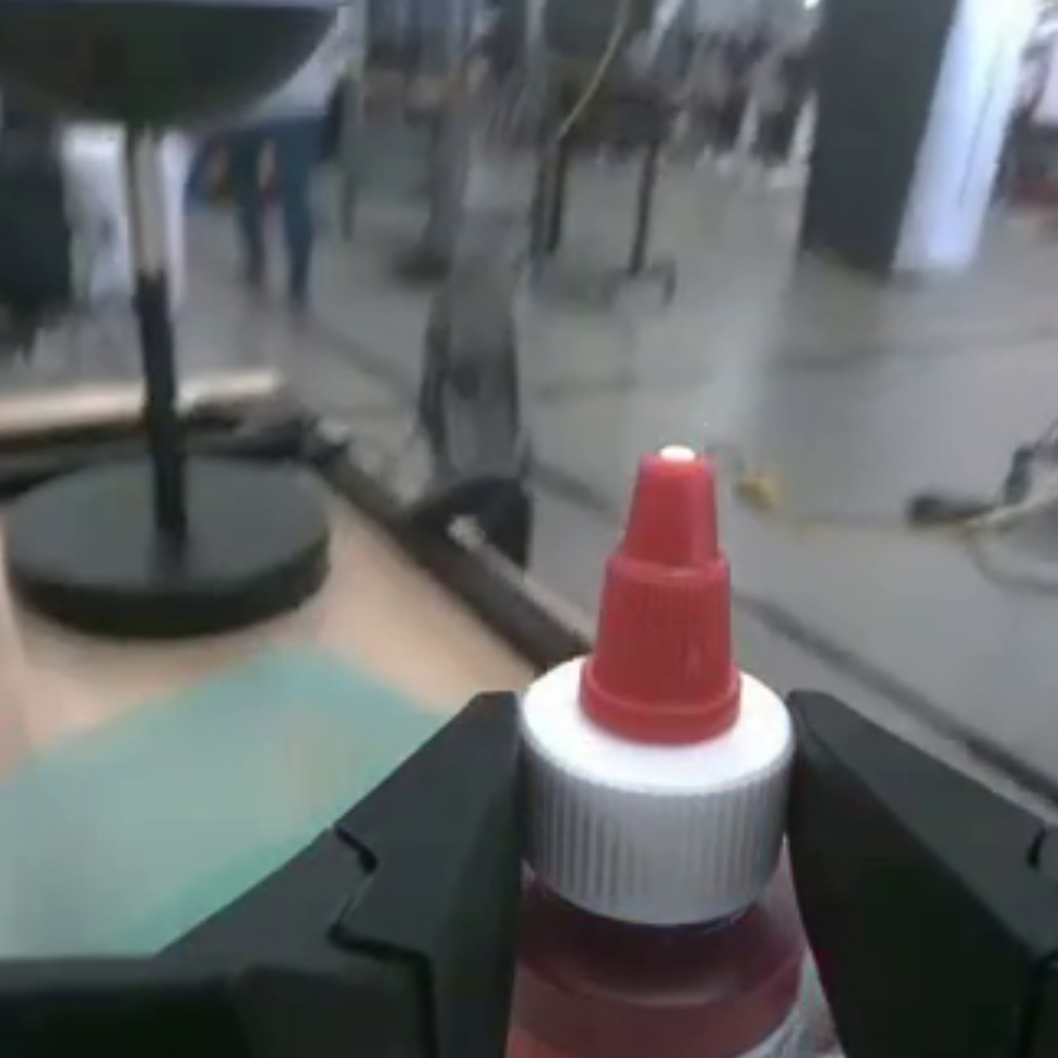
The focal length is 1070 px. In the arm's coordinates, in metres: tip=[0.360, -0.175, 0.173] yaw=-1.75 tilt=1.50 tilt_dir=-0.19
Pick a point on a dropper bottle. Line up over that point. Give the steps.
Dropper bottle: pixel (660, 931)
Where the gripper would land: (653, 731)
Gap right in the image ≈ 0.001 m
Gap up in the image ≈ -0.017 m
Image right, in the arm's axes = (cos(yaw), sin(yaw)) = (cos(-1.75), sin(-1.75)) = (-0.178, -0.984)
Image up, in the arm's axes = (-sin(yaw), cos(yaw)) = (0.984, -0.178)
Move = gap right × image right + gap up × image up = 0.001 × (-0.178, -0.984) + (-0.017) × (0.984, -0.178) = (-0.017, 0.002) m
Goal = tip + move = (0.360, -0.175) + (-0.017, 0.002) = (0.343, -0.173) m
Distance to move = √((-0.017)² + 0.002²) = 0.017 m
Lined up before moving (within 0.02 m)? 0.017 < 0.02, so yes
